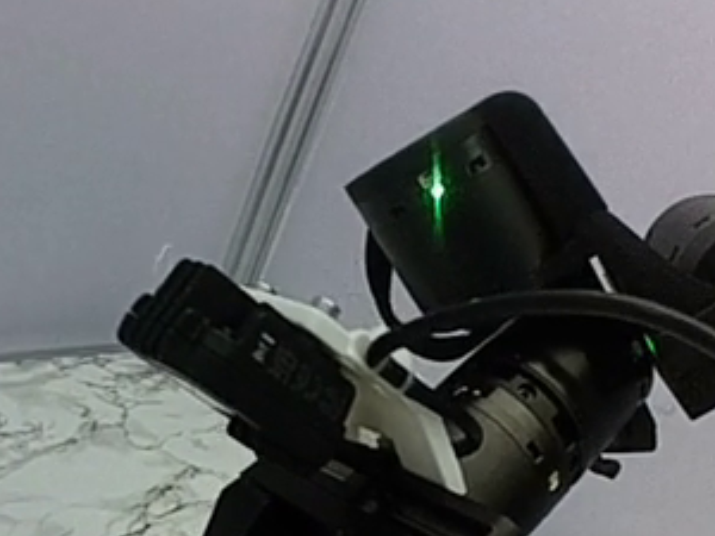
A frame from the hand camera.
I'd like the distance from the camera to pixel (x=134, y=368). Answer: 70.8 centimetres
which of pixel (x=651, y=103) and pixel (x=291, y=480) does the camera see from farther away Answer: pixel (x=651, y=103)
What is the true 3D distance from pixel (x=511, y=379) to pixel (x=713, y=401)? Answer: 6.5 centimetres
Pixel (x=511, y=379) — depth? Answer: 23.2 centimetres
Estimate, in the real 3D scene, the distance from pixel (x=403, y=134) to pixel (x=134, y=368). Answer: 33.9 centimetres
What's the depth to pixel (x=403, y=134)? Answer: 77.7 centimetres
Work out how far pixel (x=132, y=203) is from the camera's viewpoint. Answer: 71.1 centimetres
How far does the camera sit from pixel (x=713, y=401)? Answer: 22.8 centimetres
